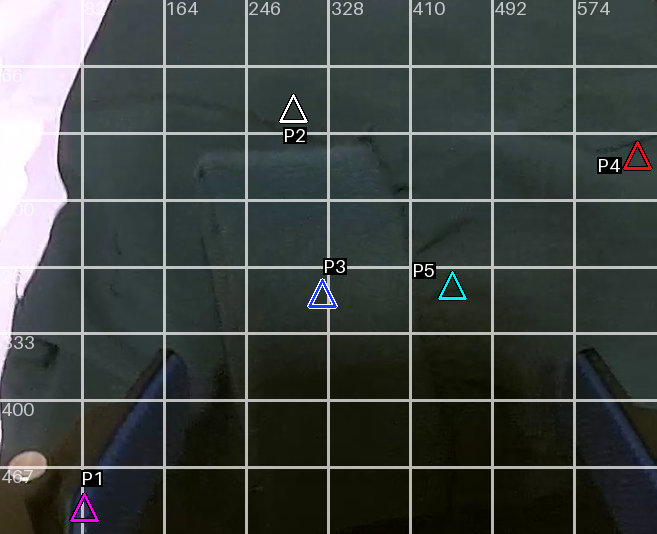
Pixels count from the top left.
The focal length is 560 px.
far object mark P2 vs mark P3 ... mark P2
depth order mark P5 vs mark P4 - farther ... mark P4
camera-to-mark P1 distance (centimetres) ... 7.2
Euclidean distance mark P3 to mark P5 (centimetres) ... 3.0
